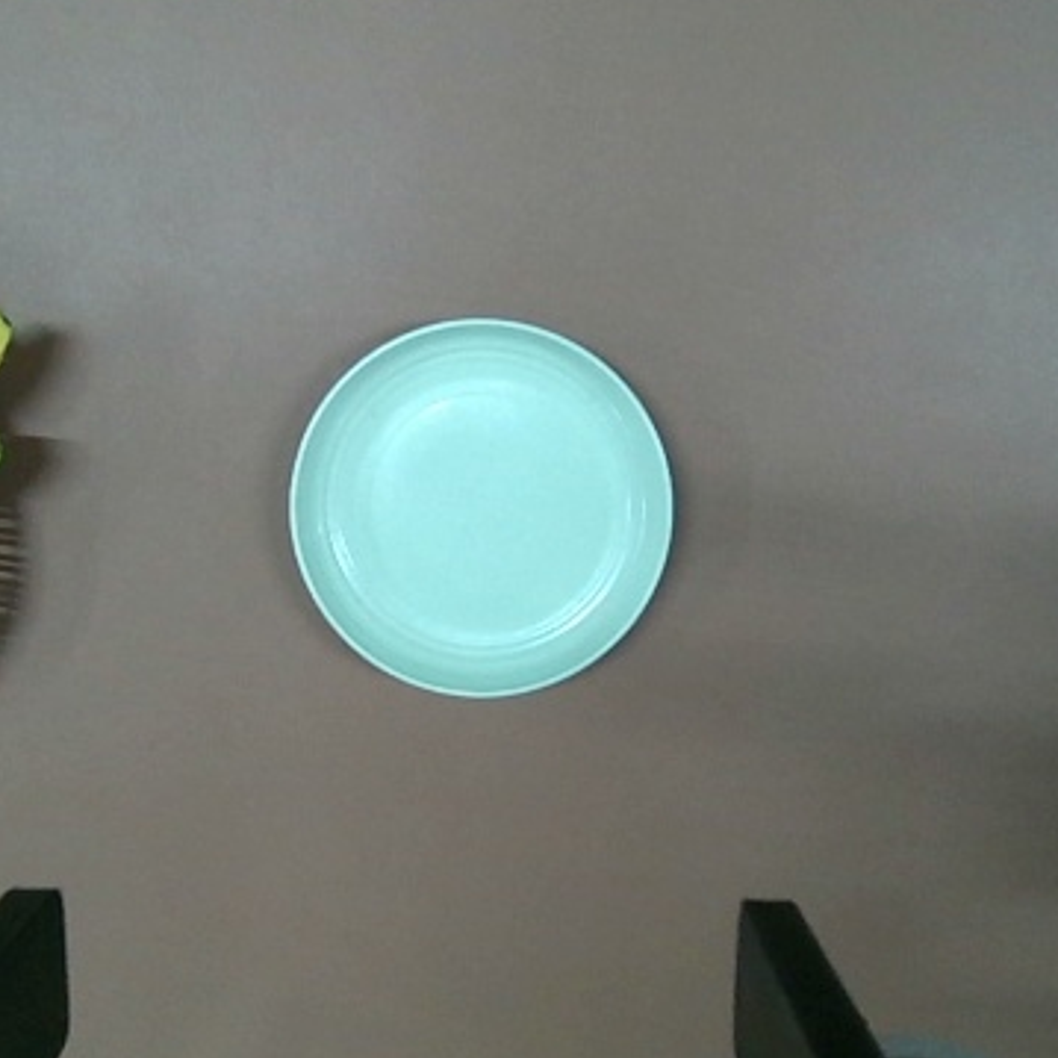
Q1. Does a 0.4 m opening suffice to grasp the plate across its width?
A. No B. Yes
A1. B.

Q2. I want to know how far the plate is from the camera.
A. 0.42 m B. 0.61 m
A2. B.

